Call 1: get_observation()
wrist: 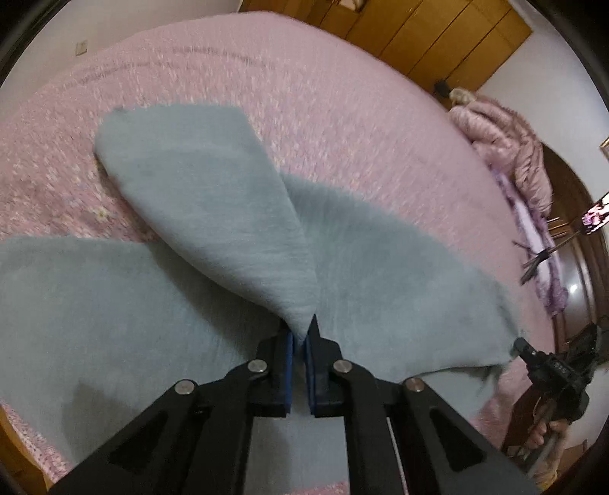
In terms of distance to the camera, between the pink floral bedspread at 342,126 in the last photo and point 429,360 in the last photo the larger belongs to the pink floral bedspread at 342,126 in the last photo.
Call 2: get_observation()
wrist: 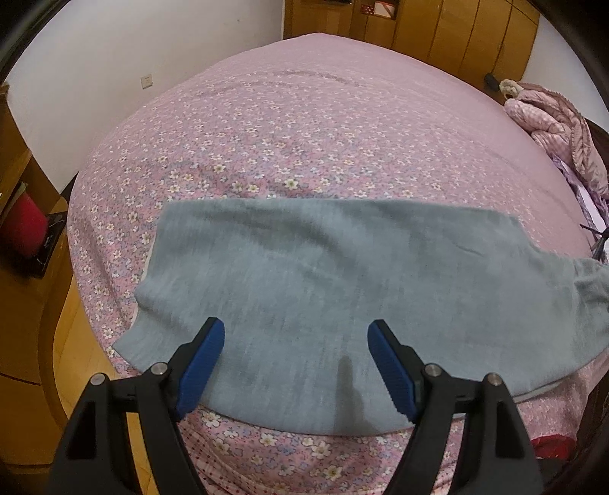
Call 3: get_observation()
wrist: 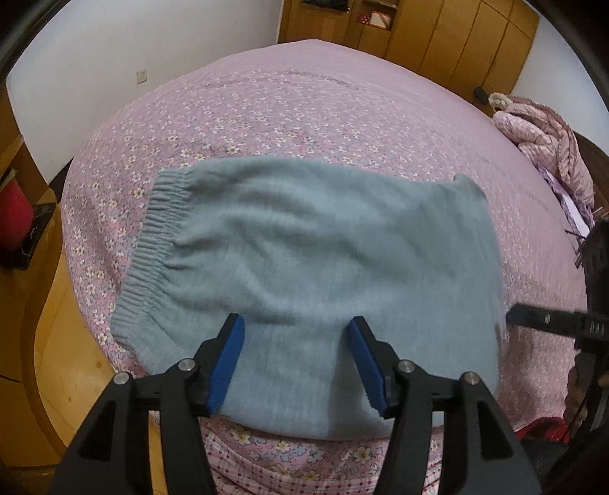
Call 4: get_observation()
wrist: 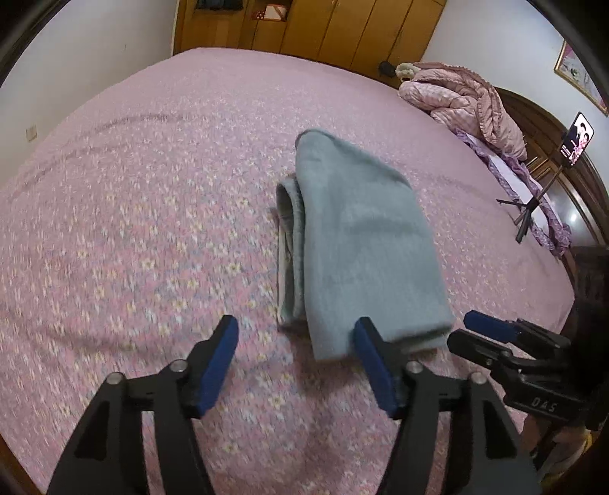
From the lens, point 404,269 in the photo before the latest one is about 0.142 m away.
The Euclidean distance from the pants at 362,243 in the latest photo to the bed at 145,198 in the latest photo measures 0.201 m.
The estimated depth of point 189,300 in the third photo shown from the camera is 0.122 m.
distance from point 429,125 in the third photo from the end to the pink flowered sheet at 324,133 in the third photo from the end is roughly 0.216 m
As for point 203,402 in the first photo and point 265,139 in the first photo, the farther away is point 265,139 in the first photo.
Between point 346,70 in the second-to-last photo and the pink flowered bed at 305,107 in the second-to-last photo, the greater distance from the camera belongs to point 346,70 in the second-to-last photo.
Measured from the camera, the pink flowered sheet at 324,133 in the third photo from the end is 0.255 m away.
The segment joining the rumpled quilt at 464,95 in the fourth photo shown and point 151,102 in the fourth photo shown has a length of 1.374 m.
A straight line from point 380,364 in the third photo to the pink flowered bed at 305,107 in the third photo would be 0.332 m long.
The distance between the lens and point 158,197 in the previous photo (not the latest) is 0.140 m.
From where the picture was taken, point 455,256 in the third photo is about 0.152 m away.
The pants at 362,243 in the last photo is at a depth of 0.182 m.
